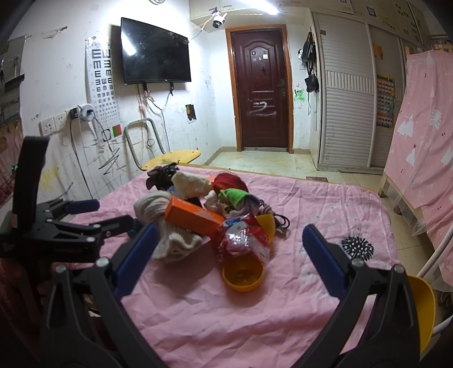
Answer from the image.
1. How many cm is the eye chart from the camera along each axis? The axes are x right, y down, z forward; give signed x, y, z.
(-80.8, -66.7, 71.3)
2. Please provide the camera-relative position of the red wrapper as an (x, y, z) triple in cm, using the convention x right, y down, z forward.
(1.4, 6.2, 16.7)
